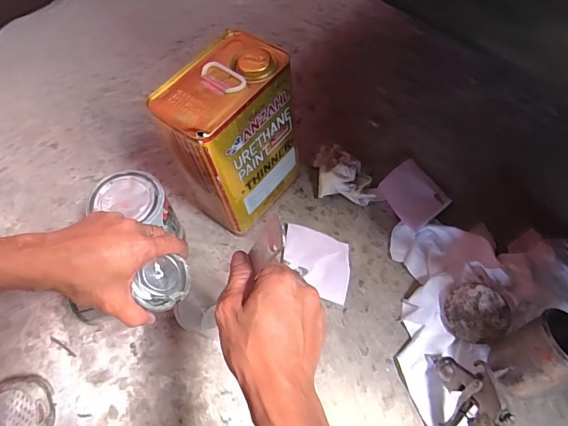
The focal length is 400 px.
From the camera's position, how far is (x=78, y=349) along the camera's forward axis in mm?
588

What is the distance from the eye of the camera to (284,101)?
0.523m

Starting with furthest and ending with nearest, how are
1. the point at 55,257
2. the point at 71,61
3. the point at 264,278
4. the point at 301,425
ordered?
the point at 71,61, the point at 55,257, the point at 264,278, the point at 301,425

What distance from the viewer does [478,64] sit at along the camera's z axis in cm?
78.1

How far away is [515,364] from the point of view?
461 millimetres

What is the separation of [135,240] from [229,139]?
163mm

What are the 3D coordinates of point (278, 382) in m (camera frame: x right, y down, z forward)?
(-0.004, 0.114, 0.266)

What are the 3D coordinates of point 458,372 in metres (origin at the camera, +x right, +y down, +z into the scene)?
(0.220, 0.202, 0.501)

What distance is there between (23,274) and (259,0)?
823mm

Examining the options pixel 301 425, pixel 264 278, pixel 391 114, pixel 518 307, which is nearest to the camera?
pixel 301 425

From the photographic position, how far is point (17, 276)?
13.32 inches

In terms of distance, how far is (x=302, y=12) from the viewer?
0.892m

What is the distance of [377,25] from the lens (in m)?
0.851

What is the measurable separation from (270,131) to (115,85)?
464 mm

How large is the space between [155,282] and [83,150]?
0.457 meters

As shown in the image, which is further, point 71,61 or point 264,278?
point 71,61

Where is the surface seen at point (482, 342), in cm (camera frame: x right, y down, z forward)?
(25.9, 16.9, 51.8)

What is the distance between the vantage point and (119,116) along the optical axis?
78.4cm

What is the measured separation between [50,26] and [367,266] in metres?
0.913

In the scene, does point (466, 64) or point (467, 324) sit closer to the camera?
point (467, 324)

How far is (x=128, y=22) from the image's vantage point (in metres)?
0.890

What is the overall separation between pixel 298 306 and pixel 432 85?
63.0cm

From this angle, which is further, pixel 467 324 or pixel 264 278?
pixel 467 324
